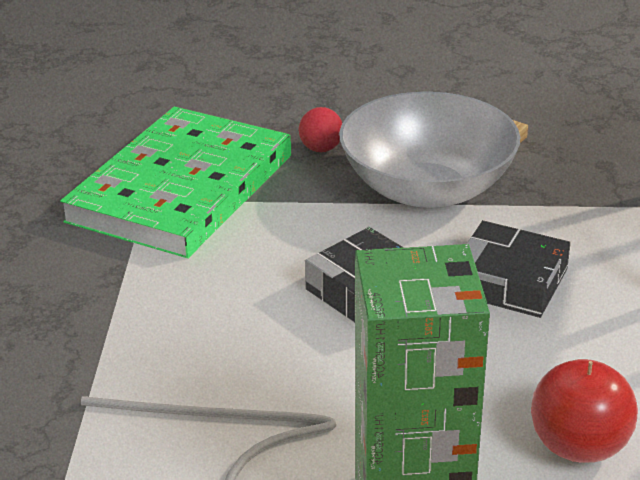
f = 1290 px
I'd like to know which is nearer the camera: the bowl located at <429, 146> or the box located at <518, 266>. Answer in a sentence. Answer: Of the bowl located at <429, 146> and the box located at <518, 266>, nearest the camera position is the box.
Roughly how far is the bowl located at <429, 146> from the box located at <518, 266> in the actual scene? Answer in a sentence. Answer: The vector from the bowl located at <429, 146> to the box located at <518, 266> has a length of 0.228 meters.
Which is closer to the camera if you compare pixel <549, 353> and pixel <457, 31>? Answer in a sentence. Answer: Between pixel <549, 353> and pixel <457, 31>, the one closer to the camera is pixel <549, 353>.
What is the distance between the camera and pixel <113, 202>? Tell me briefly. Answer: The distance between the lens and pixel <113, 202> is 1.131 meters.
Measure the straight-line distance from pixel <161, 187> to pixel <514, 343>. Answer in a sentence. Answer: Measured point to point, pixel <161, 187> and pixel <514, 343> are 0.352 meters apart.
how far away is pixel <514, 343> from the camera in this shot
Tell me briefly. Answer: Pixel <514, 343> is at a depth of 0.999 meters.
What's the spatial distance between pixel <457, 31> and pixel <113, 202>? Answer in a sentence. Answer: Pixel <113, 202> lies at a distance from pixel <457, 31> of about 0.509 meters.
